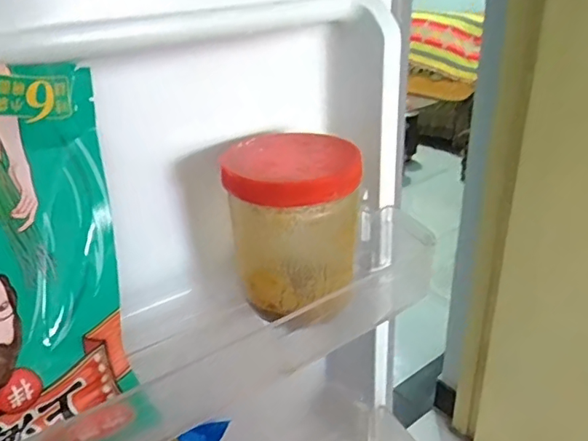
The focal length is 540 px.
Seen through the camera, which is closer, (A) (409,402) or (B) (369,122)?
(B) (369,122)

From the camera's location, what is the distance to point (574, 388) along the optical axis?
3.516ft

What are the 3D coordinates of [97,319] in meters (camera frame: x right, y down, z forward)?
(-0.107, 0.054, 0.298)

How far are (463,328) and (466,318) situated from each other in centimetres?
4.1

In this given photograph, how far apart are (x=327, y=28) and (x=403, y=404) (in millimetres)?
1720

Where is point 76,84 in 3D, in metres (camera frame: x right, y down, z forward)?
(-0.113, -0.071, 0.283)

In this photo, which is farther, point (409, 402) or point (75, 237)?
point (409, 402)

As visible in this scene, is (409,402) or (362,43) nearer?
(362,43)

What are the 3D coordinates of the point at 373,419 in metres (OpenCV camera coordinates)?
(0.071, 0.176, 0.483)

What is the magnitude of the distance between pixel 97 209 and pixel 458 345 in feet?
5.07

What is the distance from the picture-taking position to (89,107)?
287mm

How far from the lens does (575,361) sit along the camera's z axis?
3.329ft

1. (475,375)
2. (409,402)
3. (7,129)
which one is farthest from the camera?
(409,402)

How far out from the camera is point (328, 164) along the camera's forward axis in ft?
1.02

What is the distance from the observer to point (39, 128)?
0.894ft

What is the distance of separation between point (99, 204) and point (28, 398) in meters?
0.10

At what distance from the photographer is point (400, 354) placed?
219.4 cm

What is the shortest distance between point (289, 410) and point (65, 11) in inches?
16.88

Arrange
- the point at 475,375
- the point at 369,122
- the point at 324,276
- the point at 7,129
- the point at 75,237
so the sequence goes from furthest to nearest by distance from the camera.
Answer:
the point at 475,375 > the point at 369,122 > the point at 324,276 > the point at 75,237 > the point at 7,129

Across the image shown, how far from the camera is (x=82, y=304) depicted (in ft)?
0.95

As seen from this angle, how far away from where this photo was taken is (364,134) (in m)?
0.37

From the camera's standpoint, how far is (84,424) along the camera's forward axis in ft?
0.91

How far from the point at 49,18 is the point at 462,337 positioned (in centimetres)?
144.5
